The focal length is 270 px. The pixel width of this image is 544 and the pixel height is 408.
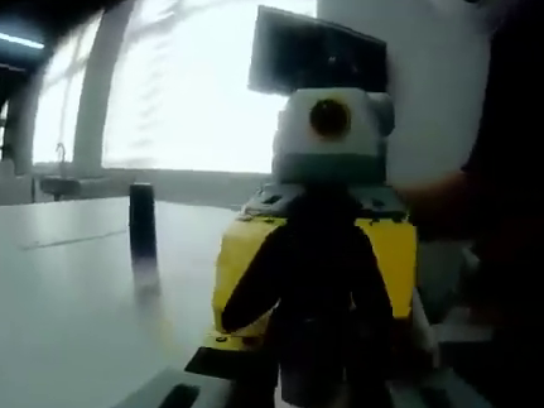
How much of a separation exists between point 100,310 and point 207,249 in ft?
0.88

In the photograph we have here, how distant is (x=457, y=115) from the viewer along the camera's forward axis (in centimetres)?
93.7

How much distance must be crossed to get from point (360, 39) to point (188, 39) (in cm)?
124.4

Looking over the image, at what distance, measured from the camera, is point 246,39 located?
4.584 feet

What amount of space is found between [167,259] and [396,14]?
56.57 inches

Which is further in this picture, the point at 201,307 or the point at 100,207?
the point at 100,207

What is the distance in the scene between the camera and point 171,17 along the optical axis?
1.64m

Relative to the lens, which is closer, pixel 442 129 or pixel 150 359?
pixel 150 359

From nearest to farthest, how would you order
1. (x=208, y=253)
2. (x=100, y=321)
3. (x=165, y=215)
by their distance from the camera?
(x=100, y=321)
(x=208, y=253)
(x=165, y=215)

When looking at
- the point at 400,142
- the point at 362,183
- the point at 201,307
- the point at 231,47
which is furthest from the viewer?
the point at 231,47

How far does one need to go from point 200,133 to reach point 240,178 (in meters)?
0.41

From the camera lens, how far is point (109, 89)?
194.3cm

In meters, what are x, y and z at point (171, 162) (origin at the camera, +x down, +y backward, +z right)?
(-0.268, -1.672, -0.671)

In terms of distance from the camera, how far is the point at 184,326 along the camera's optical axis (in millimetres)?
234

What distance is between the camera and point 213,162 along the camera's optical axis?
1535mm

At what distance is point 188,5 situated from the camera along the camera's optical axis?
5.138ft

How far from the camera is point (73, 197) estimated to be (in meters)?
1.56

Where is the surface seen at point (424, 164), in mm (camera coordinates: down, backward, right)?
(-170, -1031, 666)

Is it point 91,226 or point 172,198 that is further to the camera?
point 172,198

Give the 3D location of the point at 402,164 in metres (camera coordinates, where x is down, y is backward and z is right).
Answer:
(-0.172, -1.077, 0.572)

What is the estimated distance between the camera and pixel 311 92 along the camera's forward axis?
6.32 inches

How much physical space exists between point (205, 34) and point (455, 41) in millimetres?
1524

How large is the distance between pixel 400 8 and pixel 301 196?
1441mm
